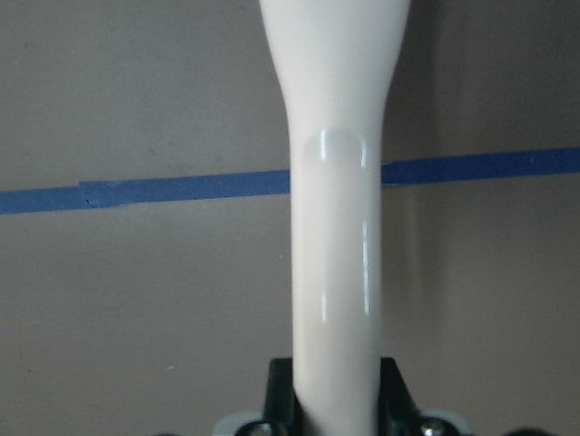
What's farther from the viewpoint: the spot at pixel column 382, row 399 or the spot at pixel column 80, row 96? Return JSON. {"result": "spot at pixel column 80, row 96"}
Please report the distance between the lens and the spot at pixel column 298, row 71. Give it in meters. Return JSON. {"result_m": 0.128}
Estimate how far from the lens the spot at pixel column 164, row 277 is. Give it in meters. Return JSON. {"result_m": 0.212}
